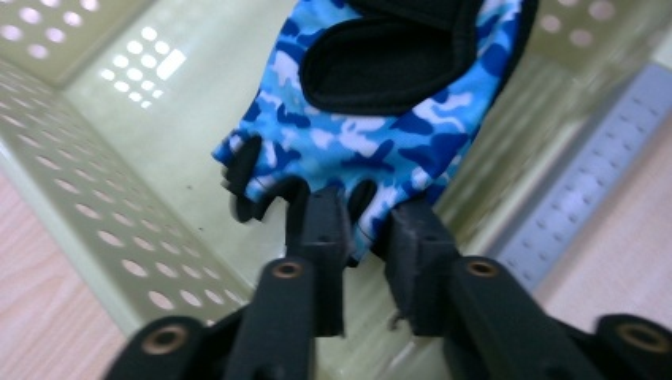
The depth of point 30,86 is 7.7 inches.
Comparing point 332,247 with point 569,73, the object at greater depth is point 569,73.
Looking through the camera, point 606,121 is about 3.4 inches away.
